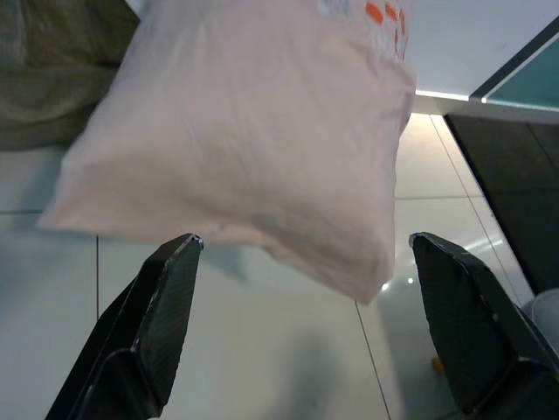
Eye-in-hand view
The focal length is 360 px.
distance camera the pillow at [254, 131]
[A] 223 mm
[B] 364 mm
-> [B]
Let me know the depth of the surface at [211, 80].
[A] 179 mm
[B] 356 mm
[C] 705 mm
[D] 90 mm
-> [B]
Which sits in front relative to the camera, the surface at [487, 338] or the surface at [275, 117]?
[A] the surface at [487, 338]
[B] the surface at [275, 117]
-> [A]
What's the range from the camera to the surface at [279, 31]?
[A] 1494 mm
[B] 951 mm
[C] 386 mm
[D] 606 mm
-> [C]
Measure the surface at [338, 108] to the pillow at [254, 131], straight line.
[A] 179 mm
[B] 309 mm
[C] 103 mm
-> [C]
distance camera the surface at [338, 108]
[A] 836 mm
[B] 400 mm
[C] 3646 mm
[D] 1745 mm
-> [B]
Calculate the distance from the surface at [211, 80] to the surface at [191, 111].
[A] 19 mm
[B] 10 mm
[C] 37 mm
-> [C]
